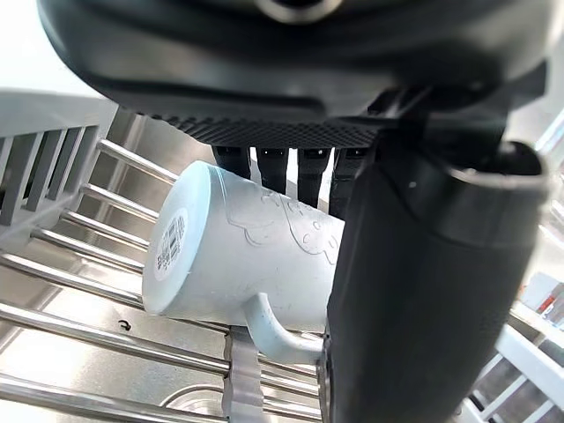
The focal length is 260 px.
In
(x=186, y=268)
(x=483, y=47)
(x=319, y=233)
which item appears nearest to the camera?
(x=483, y=47)

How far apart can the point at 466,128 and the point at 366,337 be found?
0.157 ft

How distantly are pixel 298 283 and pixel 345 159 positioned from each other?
2.42 inches

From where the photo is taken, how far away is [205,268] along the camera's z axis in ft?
0.296

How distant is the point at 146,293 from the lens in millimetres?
109

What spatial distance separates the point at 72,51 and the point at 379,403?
0.313ft

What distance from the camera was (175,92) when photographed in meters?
0.051

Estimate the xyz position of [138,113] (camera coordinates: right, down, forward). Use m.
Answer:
(-0.036, -0.025, 0.060)

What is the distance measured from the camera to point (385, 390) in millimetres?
61

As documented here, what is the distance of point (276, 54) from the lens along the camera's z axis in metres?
0.044

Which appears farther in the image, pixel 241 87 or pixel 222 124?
pixel 222 124

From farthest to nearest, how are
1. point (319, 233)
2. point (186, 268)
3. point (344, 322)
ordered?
point (319, 233), point (186, 268), point (344, 322)

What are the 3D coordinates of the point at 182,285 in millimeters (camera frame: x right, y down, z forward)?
(-38, 21, 89)

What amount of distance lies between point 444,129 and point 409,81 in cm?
1.1

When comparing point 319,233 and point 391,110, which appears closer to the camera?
point 391,110

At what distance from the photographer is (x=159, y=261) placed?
10.8cm

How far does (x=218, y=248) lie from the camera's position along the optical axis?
0.300 ft

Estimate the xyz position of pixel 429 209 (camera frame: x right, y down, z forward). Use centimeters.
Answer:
(2.4, -0.3, 4.7)

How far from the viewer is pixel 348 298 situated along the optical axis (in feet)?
0.210

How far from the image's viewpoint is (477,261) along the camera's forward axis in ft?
0.155

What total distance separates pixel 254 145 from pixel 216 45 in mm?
44

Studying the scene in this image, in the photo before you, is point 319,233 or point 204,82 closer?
point 204,82

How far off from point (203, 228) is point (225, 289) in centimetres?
2.4
